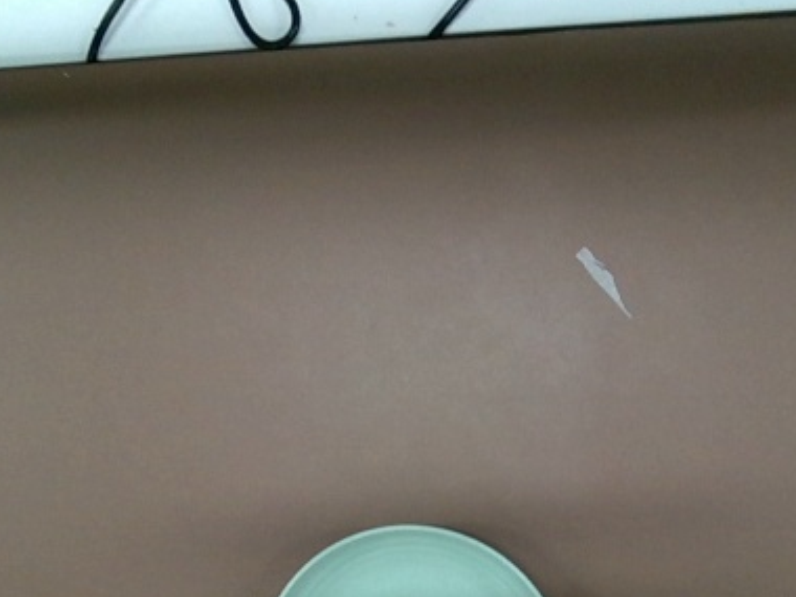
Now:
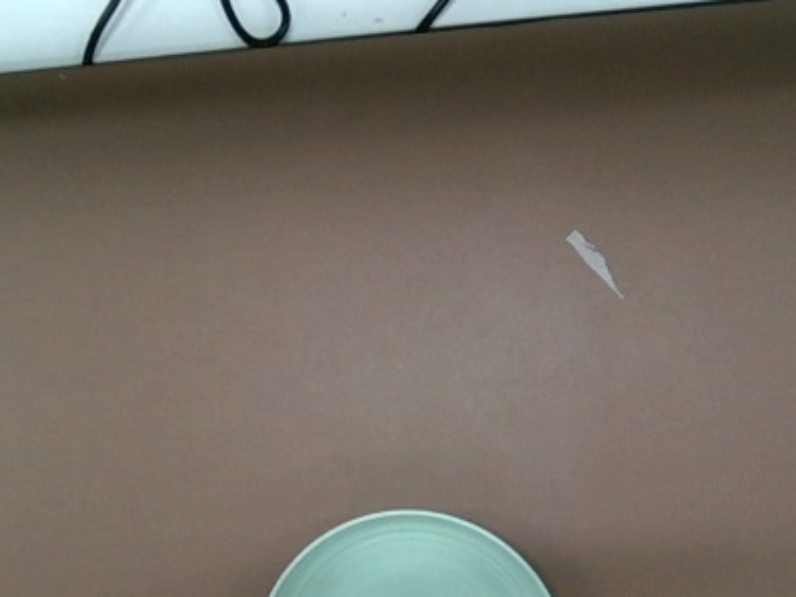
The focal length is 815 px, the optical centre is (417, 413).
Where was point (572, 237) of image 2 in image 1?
[582, 254]
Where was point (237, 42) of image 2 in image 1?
[245, 44]
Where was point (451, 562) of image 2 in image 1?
[454, 575]
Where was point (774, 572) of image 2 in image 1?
[770, 590]
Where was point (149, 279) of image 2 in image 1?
[154, 285]
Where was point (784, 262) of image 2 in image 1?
[791, 284]
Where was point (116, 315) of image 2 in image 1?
[120, 320]
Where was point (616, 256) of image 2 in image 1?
[625, 273]
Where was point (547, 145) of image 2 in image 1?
[559, 159]
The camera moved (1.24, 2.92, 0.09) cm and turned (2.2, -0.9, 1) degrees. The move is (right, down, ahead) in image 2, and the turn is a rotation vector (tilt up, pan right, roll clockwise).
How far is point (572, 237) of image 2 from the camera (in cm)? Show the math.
In image 1: (582, 254)
Lens distortion: small
Corrected for the turn = (582, 254) rotated by (-2.2, 0.9, -1) degrees = (592, 283)
Parallax in y = 283 - 237 = 46 px
Pixels from centre = 283 - 413 = -130 px
Depth = (focal length * move down - pixels from centre * move ahead) / parallax = (815 * 2.92 - (-130) * 0.09) / 46 = (2379.8 - (-11.7)) / 46 = 2391.5 / 46 = 52.0 cm
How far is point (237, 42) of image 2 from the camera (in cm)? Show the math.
In image 1: (245, 44)
Lens distortion: small
Corrected for the turn = (245, 44) rotated by (-2.2, 0.9, -1) degrees = (255, 85)
Parallax in y = 85 - 42 = 43 px
Pixels from centre = 85 - 413 = -328 px
Depth = (focal length * move down - pixels from centre * move ahead) / parallax = (815 * 2.92 - (-328) * 0.09) / 43 = (2379.8 - (-29.52)) / 43 = 2409.32 / 43 = 56.0 cm
